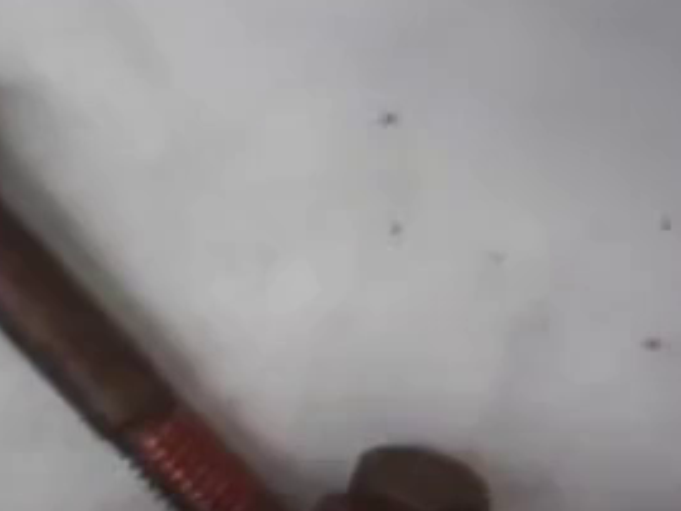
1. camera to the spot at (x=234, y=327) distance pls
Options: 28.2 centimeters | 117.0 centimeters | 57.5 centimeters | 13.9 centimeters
13.9 centimeters
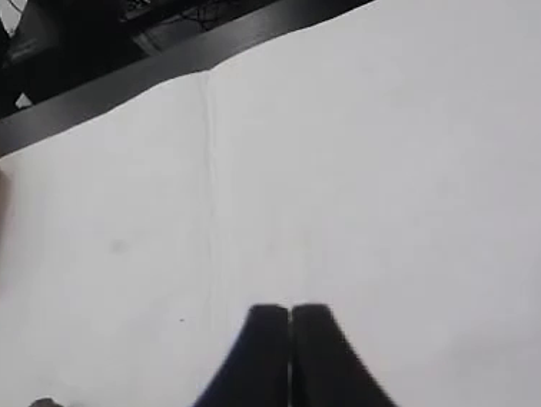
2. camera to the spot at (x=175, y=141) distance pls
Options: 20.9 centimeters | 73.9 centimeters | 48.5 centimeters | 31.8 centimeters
48.5 centimeters
